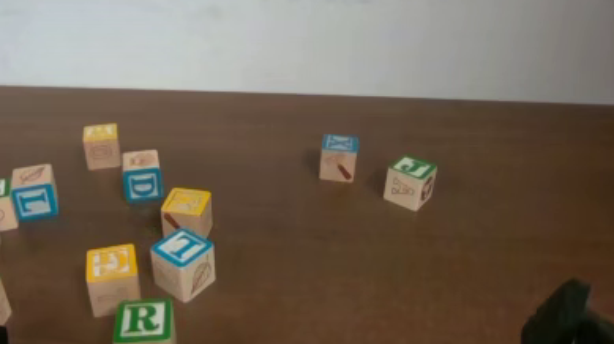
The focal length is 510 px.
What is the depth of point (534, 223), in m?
0.402
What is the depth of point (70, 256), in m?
0.370
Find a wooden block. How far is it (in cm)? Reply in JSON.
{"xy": [111, 262], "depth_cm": 32.0}
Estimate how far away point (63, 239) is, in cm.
38.8
